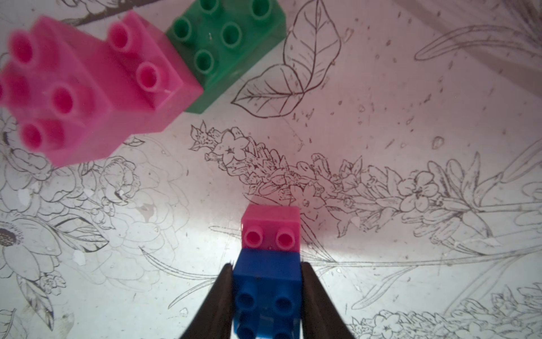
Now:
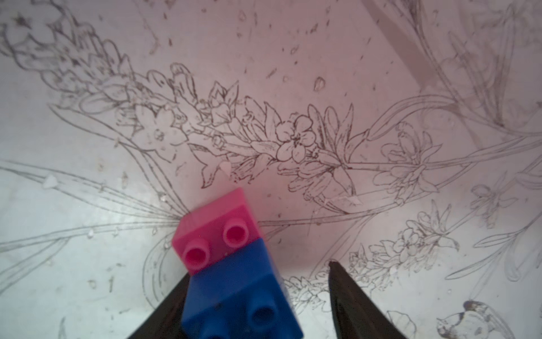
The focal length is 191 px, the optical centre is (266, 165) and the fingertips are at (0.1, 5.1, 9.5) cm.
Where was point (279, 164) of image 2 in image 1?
[403, 214]
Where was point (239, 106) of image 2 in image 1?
[363, 174]
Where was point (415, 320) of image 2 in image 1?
out of view
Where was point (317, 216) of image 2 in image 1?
[447, 258]
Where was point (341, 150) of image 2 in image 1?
[469, 195]
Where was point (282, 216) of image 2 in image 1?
[409, 257]
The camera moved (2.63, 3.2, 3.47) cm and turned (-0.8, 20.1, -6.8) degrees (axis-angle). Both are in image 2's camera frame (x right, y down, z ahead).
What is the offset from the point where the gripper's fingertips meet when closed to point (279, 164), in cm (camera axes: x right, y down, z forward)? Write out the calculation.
Match in image 1: (403, 214)
Lens distortion: small
Without the rotation = (403, 214) rotated by (0.8, -20.1, 6.8) degrees = (314, 214)
Parallax in y = 214 - 164 = 50 px
Pixels from centre = 214 - 165 = 49 px
Depth = (focal length · move down - pixels from centre · move ahead) / parallax = (191 · 3.2 - 49 · 3.47) / 50 = (611.2 - 170.03) / 50 = 441.17 / 50 = 8.8 cm
Right of the camera = (x - centre x) · depth / focal length = (279 - 266) · 8.8 / 191 = 0.6 cm
Down from the camera = (y - centre y) · depth / focal length = (164 - 165) · 8.8 / 191 = 0.0 cm
Offset = (right, down, depth) - fingertips = (0.6, 0.0, 8.8) - (0.1, 5.1, 9.5) = (0.5, -5.1, -0.7) cm
Between the fingers? no
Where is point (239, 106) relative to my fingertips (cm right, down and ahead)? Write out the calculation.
Match in image 1: (363, 174)
Lens distortion: small
Without the rotation = (363, 174) rotated by (0.8, -20.1, 6.8) degrees = (288, 177)
Parallax in y = 177 - 106 = 71 px
Pixels from centre = 177 - 165 = 12 px
Depth = (focal length · move down - pixels from centre · move ahead) / parallax = (191 · 3.2 - 12 · 3.47) / 71 = (611.2 - 41.64) / 71 = 569.56 / 71 = 8.0 cm
Right of the camera ≈ -1.1 cm
Down from the camera ≈ -2.3 cm
Offset = (right, down, depth) - fingertips = (-1.1, -2.3, 8.0) - (0.1, 5.1, 9.5) = (-1.2, -7.4, -1.5) cm
Between the fingers? no
